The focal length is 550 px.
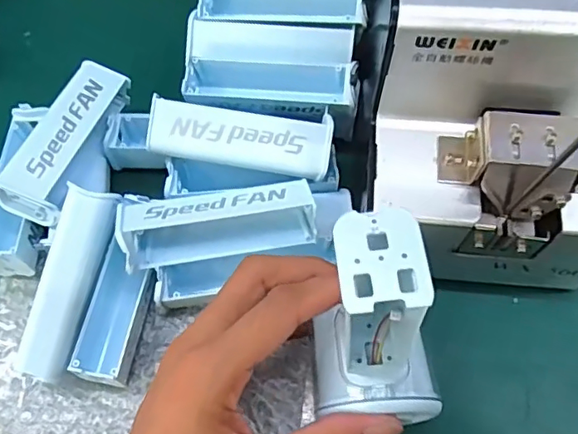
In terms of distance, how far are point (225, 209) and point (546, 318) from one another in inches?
7.40

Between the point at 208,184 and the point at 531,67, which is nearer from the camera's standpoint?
the point at 531,67

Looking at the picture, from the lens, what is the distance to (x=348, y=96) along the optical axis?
0.31m

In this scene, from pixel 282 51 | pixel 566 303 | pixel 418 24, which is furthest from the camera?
pixel 282 51

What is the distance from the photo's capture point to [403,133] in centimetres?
27.3

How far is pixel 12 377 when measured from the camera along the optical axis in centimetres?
29.8

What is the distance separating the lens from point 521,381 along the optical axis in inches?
11.82

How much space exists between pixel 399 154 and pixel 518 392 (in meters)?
0.14

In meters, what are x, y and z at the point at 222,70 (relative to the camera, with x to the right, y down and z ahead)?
(-0.041, -0.091, 0.341)

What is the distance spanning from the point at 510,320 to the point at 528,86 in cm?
13.3

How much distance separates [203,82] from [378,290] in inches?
8.94

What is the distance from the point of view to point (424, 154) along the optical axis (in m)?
0.27

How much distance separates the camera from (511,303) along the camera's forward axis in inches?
12.53

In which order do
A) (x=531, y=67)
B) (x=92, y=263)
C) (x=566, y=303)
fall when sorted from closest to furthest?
(x=531, y=67) < (x=92, y=263) < (x=566, y=303)

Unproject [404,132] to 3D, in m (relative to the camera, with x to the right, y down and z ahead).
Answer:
(0.056, -0.041, 0.273)

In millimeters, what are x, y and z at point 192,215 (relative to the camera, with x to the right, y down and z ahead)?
(-49, -1, 280)

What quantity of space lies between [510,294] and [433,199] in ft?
0.33

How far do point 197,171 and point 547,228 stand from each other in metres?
0.19

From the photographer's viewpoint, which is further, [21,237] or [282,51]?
[282,51]

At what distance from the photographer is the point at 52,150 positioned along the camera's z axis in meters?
0.30

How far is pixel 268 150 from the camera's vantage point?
0.996 ft

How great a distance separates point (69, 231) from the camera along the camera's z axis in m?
0.28

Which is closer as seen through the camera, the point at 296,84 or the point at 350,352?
the point at 350,352
